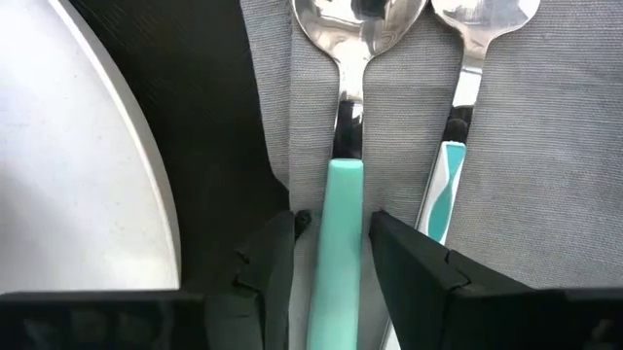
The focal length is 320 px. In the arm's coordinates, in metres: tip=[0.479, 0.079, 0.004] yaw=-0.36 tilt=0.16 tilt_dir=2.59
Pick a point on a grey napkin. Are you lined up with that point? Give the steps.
Grey napkin: at (545, 146)
Going straight down, the gripper lands at: (340, 227)
Error right in the image ≈ 0.061 m
Error up in the image ≈ 0.031 m
Image right, in the arm's axes = (cos(yaw), sin(yaw)) = (cos(-0.36), sin(-0.36)) = (0.936, -0.352)
Image up, in the arm's axes = (-sin(yaw), cos(yaw)) = (0.352, 0.936)
Move = error right × image right + error up × image up = 0.061 × (0.936, -0.352) + 0.031 × (0.352, 0.936) = (0.068, 0.008) m
Target = tip + move = (0.479, 0.079) + (0.068, 0.008) = (0.547, 0.087) m
Length of the move = √(0.068² + 0.008²) = 0.068 m
Lined up (within 0.02 m)? 0.068 ≥ 0.02, so no
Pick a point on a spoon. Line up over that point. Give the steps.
Spoon: at (343, 210)
Going straight down, the gripper lands at: (340, 227)
Error right in the image ≈ 0.001 m
Error up in the image ≈ 0.010 m
Image right, in the arm's axes = (cos(yaw), sin(yaw)) = (cos(-0.36), sin(-0.36)) = (0.936, -0.352)
Image up, in the arm's axes = (-sin(yaw), cos(yaw)) = (0.352, 0.936)
Move = error right × image right + error up × image up = 0.001 × (0.936, -0.352) + 0.010 × (0.352, 0.936) = (0.004, 0.009) m
Target = tip + move = (0.479, 0.079) + (0.004, 0.009) = (0.483, 0.088) m
Length of the move = √(0.004² + 0.009²) = 0.010 m
Lined up to begin with (within 0.02 m)? 0.010 < 0.02, so yes
